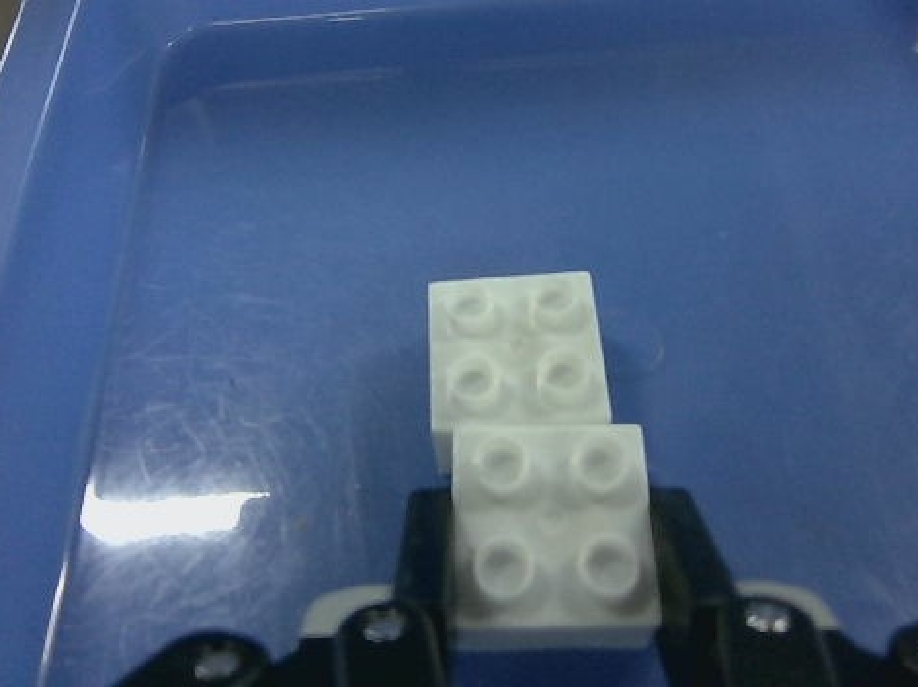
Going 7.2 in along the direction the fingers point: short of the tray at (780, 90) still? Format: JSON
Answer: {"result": false}
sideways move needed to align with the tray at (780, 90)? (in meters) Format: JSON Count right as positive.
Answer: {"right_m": 0.065}
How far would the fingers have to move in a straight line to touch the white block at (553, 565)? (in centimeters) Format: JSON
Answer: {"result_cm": 1.8}
